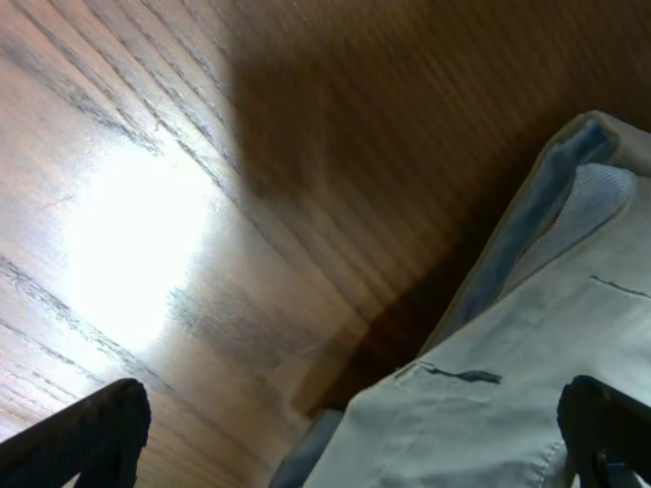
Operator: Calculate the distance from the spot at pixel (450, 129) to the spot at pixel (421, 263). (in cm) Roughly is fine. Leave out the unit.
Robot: 5
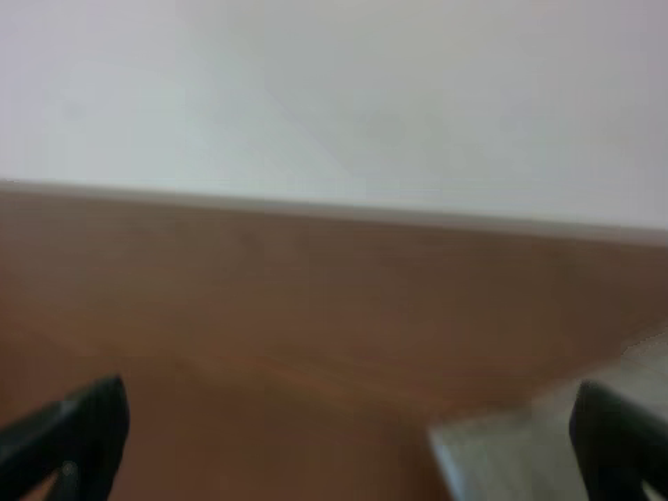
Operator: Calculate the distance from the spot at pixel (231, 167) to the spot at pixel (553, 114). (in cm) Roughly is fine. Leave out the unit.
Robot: 47
